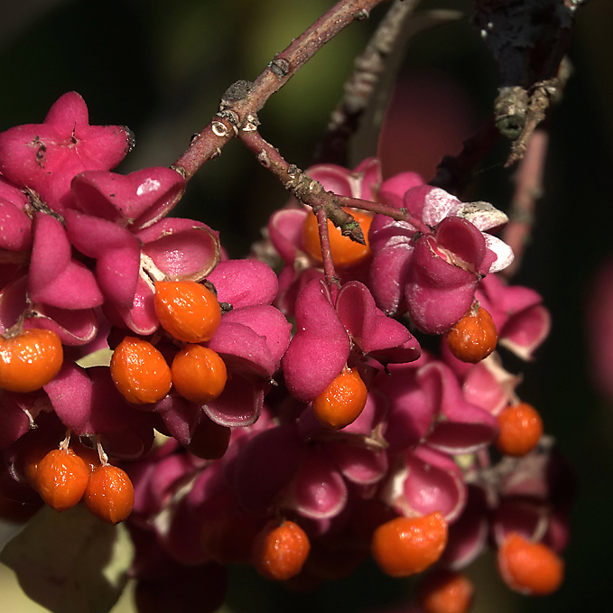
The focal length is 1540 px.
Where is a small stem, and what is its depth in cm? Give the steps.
Location: (318, 192)
Edge pixels: (240, 135), (430, 232)
Span in pixels = √((430 - 240)² + (232 - 135)²) = 213 px
Real span ≈ 1.7 cm
Depth = focal length × real span / span in pixels = 1540 × 1.7 / 213 = 12.3 cm
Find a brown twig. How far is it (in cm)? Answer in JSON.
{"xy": [304, 51], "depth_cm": 12.7}
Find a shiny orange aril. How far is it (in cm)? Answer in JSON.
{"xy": [21, 360], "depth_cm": 11.5}
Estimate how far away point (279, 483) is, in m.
0.135
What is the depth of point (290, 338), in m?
0.125
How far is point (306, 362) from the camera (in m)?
0.122
